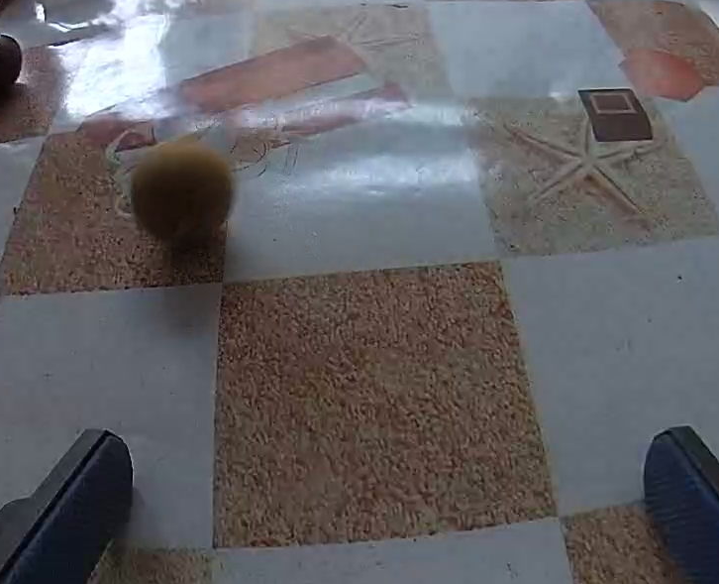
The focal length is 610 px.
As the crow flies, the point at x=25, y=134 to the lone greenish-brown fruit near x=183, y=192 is 91 mm.
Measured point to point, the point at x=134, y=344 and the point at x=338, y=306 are 48 mm apart.
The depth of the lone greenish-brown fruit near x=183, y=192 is 133 mm.
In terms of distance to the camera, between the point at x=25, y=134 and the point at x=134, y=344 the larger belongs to the point at x=25, y=134.
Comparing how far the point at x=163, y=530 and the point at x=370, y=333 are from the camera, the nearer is the point at x=163, y=530.
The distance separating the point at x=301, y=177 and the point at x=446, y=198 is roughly 39 mm.
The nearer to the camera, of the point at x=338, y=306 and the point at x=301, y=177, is the point at x=338, y=306.
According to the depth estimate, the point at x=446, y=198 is 155 mm from the camera.
